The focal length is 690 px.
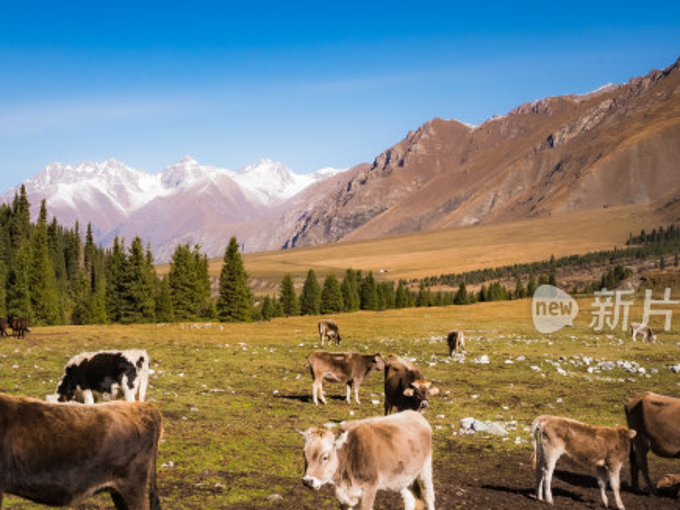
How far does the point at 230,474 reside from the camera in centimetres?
1670

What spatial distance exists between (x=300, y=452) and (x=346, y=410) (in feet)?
24.1

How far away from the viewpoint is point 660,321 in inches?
3219

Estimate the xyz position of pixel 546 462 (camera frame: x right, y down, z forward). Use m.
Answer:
(4.82, 4.94, 16.65)

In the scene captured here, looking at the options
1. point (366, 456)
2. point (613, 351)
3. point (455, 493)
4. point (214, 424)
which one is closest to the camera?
point (366, 456)

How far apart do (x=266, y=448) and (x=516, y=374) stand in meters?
21.9

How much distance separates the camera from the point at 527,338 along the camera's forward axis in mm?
58512

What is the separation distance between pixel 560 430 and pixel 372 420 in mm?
5765

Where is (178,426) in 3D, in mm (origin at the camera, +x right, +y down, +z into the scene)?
(-5213, 5555, 21421)

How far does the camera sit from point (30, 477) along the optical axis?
955 cm

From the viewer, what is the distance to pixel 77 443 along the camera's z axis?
32.2 feet

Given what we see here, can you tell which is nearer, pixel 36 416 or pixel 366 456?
pixel 36 416

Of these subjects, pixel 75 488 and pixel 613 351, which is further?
pixel 613 351

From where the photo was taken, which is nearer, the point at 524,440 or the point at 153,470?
the point at 153,470

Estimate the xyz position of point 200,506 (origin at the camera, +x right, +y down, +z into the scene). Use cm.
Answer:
(-296, 535, 1401)

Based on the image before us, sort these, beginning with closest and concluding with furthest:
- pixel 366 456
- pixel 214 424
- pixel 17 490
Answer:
pixel 17 490 < pixel 366 456 < pixel 214 424

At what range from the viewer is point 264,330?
67204 mm

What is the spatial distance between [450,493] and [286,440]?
637 centimetres

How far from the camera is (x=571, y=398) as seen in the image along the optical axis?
1246 inches

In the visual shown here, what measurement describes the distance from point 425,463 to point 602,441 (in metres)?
5.66

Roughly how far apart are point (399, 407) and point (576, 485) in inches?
283

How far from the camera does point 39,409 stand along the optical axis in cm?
1000

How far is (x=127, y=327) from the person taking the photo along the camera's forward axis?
226 ft
